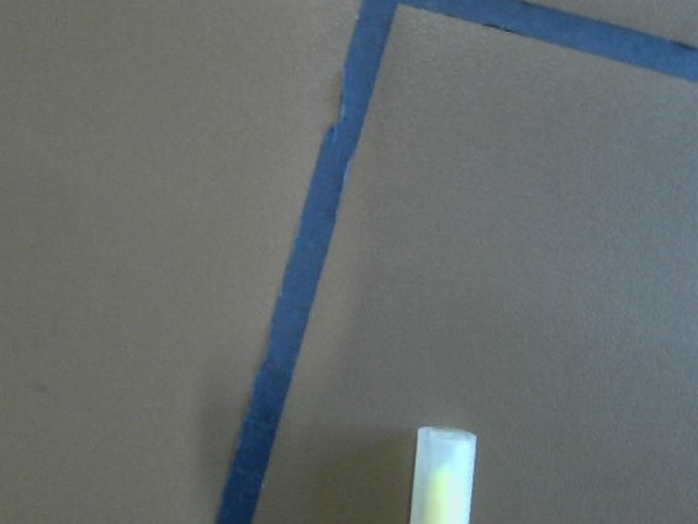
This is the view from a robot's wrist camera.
Where along the depth axis is the spot at pixel column 156, row 205, counting from the camera? In cm, please.
Answer: 16.6
Estimate the camera's range to the yellow pen at pixel column 445, row 502. In cm, please.
Answer: 15.2
What is the distance between the camera and the spot at pixel column 296, row 430? In cm, please.
Answer: 16.1
Report the depth value at the spot at pixel column 291, row 361. In cm, please.
Answer: 16.2
In this picture, how far from the camera is the spot at pixel column 456, row 104? In cm, please.
Answer: 16.6
What's the depth to the spot at pixel column 138, row 45? In cm, please.
Answer: 17.0
Could you work out the distance between the yellow pen at pixel column 445, row 502 and the spot at pixel column 292, row 207? In cm, please.
Answer: 9.2
Tell me the distance from the viewpoint to the spot at pixel column 410, row 343. In cm, please.
Answer: 16.1
